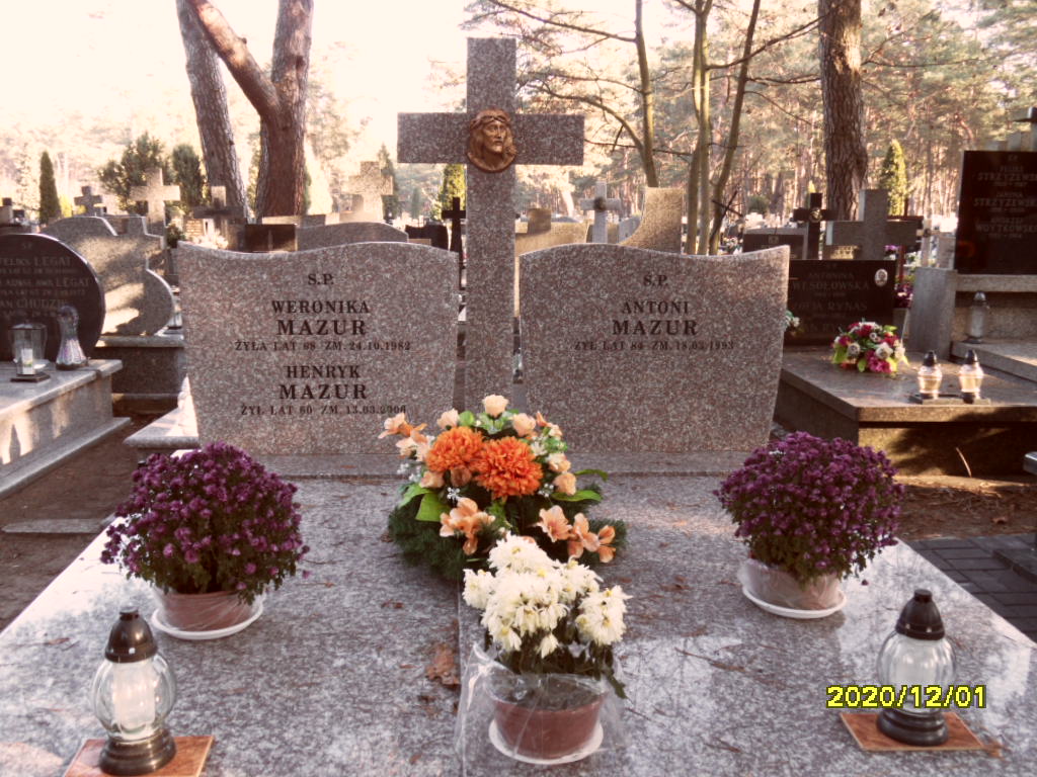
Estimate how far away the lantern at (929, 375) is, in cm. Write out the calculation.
Endpoints: (929, 350), (929, 400)
Physical size ≈ 24.7 cm
Apparent size = 400 − 350 = 50 px
Focal length ≈ 960 px
Depth = focal length × physical size / apparent size = 960 × 24.7 / 50 = 474.2 cm
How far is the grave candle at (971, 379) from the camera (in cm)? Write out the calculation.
Endpoints: (974, 349), (967, 402)
Physical size ≈ 26.6 cm
Apparent size = √((974 − 967)² + (402 − 349)²) = 53 px
Depth = focal length × physical size / apparent size = 960 × 26.6 / 53 = 481.8 cm
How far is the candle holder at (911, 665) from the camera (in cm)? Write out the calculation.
Endpoints: (916, 589), (915, 746)
Physical size ≈ 25.6 cm
Apparent size = √((916 − 915)² + (746 − 589)²) = 157 px
Depth = focal length × physical size / apparent size = 960 × 25.6 / 157 = 156.5 cm
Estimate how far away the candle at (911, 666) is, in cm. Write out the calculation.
Endpoints: (916, 589), (915, 746)
Physical size ≈ 25.6 cm
Apparent size = √((916 − 915)² + (746 − 589)²) = 157 px
Depth = focal length × physical size / apparent size = 960 × 25.6 / 157 = 156.5 cm
